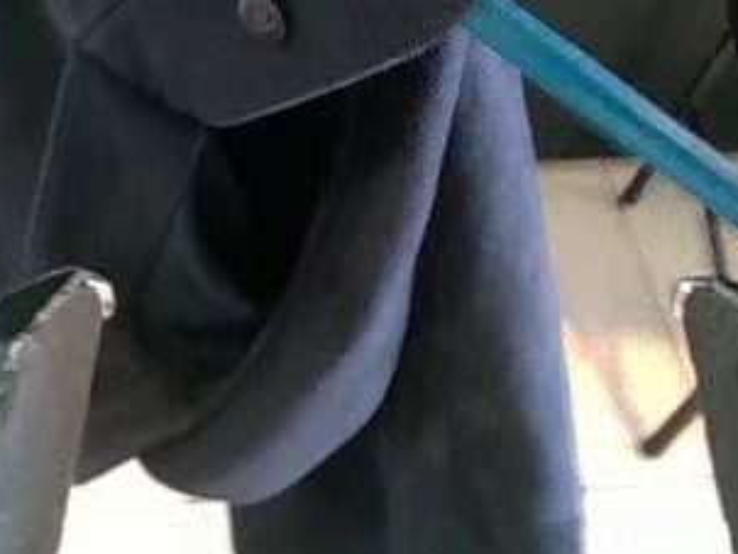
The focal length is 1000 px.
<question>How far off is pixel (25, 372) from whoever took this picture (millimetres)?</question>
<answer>85mm</answer>
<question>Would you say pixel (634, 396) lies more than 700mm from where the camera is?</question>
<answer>yep</answer>
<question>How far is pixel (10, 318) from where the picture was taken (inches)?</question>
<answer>3.5in</answer>
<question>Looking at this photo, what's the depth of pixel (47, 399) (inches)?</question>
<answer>3.6in</answer>
